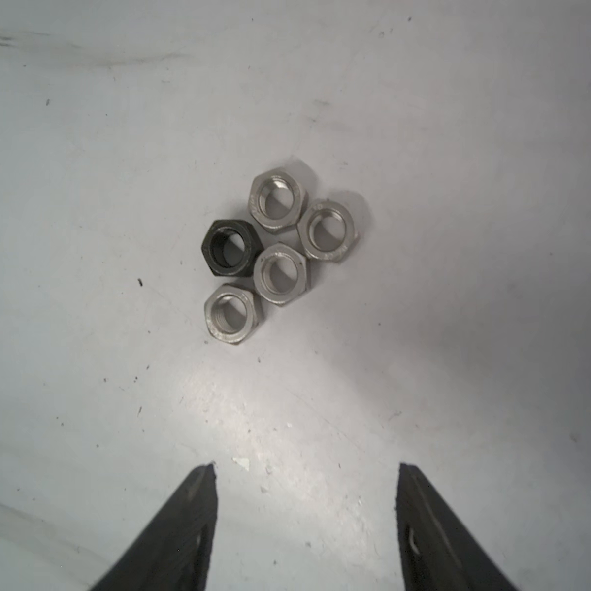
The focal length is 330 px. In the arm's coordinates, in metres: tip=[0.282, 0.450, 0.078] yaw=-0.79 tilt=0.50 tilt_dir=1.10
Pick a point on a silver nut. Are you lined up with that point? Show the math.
Silver nut: at (280, 251)
Where the gripper would land: (333, 417)
Error right in the image ≈ -0.022 m
Error up in the image ≈ 0.069 m
Image right, in the arm's axes = (cos(yaw), sin(yaw)) = (cos(-0.79), sin(-0.79)) = (0.704, -0.710)
Image up, in the arm's axes = (-sin(yaw), cos(yaw)) = (0.710, 0.704)
Move = error right * image right + error up * image up = -0.022 * (0.704, -0.710) + 0.069 * (0.710, 0.704) = (0.034, 0.064) m
New position = tip + move = (0.282, 0.450) + (0.034, 0.064) = (0.316, 0.514) m
Distance to move = sqrt(0.034^2 + 0.064^2) = 0.072 m
Lined up (within 0.02 m)? 0.072 >= 0.02, so no
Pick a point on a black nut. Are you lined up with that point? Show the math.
Black nut: at (224, 228)
Where the gripper would land: (333, 417)
Error right in the image ≈ -0.046 m
Error up in the image ≈ 0.078 m
Image right, in the arm's axes = (cos(yaw), sin(yaw)) = (cos(-0.79), sin(-0.79)) = (0.704, -0.710)
Image up, in the arm's axes = (-sin(yaw), cos(yaw)) = (0.710, 0.704)
Move = error right * image right + error up * image up = -0.046 * (0.704, -0.710) + 0.078 * (0.710, 0.704) = (0.023, 0.088) m
New position = tip + move = (0.282, 0.450) + (0.023, 0.088) = (0.305, 0.538) m
Distance to move = sqrt(0.023^2 + 0.088^2) = 0.091 m
Lined up (within 0.02 m)? 0.091 >= 0.02, so no
